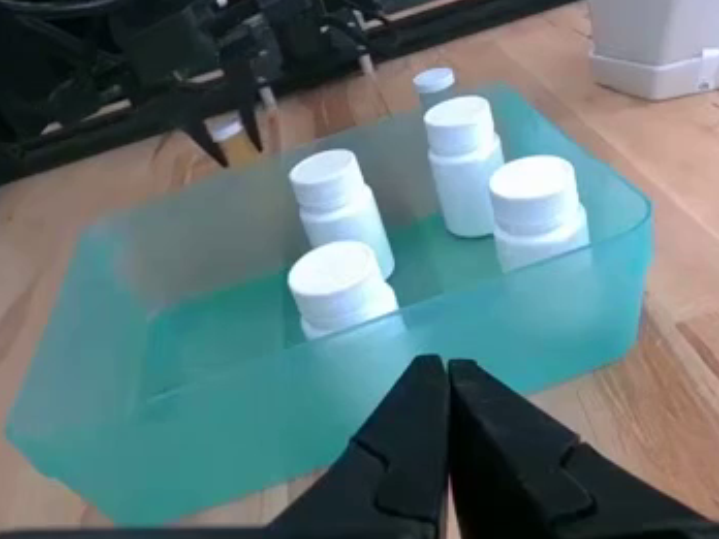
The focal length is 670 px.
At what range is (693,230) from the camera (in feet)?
1.113

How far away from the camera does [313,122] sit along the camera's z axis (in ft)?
2.078

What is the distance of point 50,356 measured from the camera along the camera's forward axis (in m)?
0.296

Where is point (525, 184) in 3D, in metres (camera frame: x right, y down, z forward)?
(0.070, -0.036, 0.278)

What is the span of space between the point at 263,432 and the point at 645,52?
1.218 feet

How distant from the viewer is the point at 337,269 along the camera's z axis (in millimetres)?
270

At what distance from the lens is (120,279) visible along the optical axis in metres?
0.396

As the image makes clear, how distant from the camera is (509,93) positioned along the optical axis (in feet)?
1.216

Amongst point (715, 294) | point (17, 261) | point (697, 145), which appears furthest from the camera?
point (17, 261)

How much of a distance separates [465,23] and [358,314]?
556 mm

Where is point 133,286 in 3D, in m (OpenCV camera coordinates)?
(-0.135, 0.010, 0.405)

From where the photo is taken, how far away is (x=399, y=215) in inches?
16.67

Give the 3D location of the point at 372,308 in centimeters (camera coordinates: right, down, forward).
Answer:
(0.6, 1.6, 26.6)

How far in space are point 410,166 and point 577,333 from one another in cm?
17.5

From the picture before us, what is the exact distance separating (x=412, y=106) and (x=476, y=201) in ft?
0.813

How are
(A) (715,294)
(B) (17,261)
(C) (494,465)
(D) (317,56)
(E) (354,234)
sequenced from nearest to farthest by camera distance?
(C) (494,465), (A) (715,294), (E) (354,234), (B) (17,261), (D) (317,56)

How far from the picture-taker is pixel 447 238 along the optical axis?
15.73 inches

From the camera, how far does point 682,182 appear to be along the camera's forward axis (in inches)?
14.83

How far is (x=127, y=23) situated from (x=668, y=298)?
0.332m

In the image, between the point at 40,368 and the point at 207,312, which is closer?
the point at 40,368

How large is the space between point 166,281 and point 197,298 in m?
0.022

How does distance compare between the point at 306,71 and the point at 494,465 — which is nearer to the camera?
the point at 494,465
